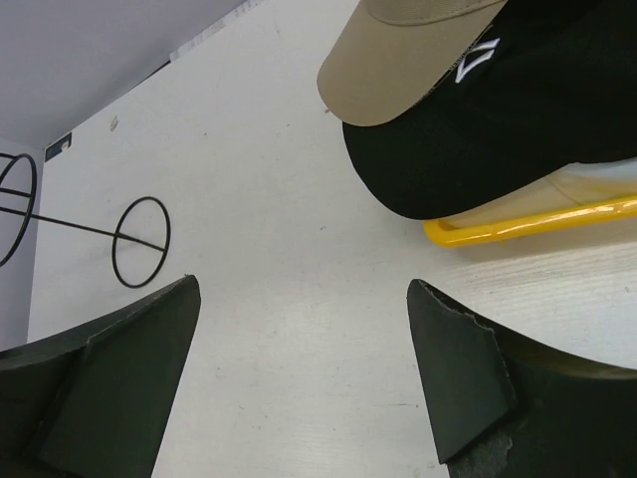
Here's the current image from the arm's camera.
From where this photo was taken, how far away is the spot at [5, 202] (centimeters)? Approx. 81.0 centimeters
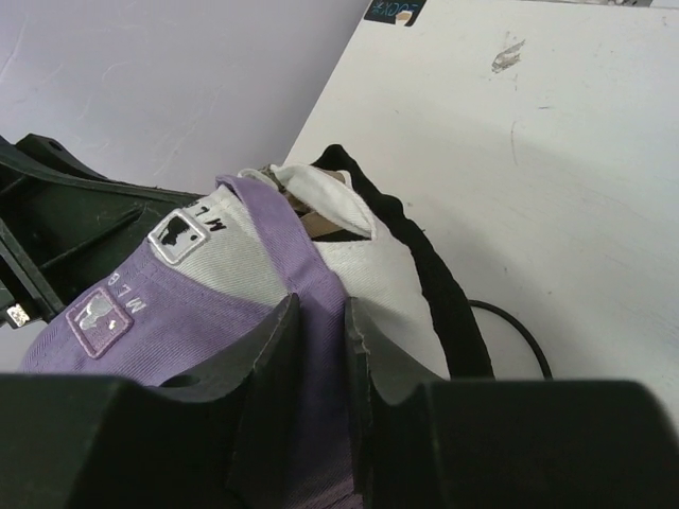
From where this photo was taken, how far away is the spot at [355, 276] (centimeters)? Approx. 15.1 centimeters
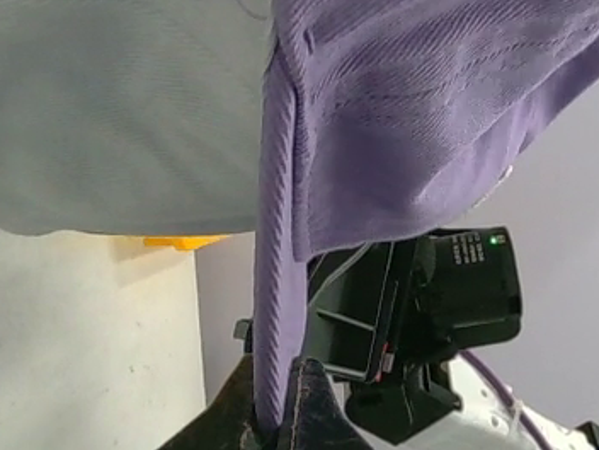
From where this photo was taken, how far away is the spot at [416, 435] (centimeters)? Approx. 45.2 centimeters
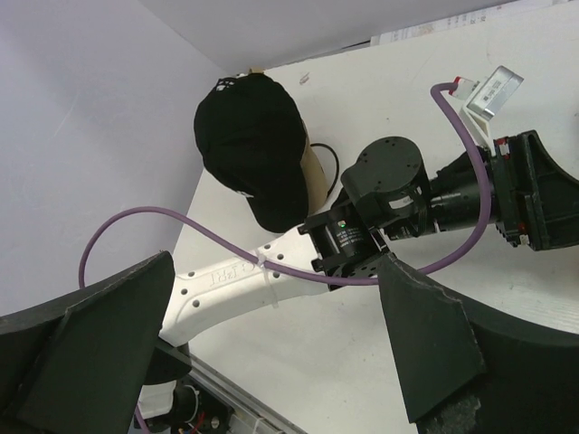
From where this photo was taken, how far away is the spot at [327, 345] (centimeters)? Approx. 56.1 centimeters
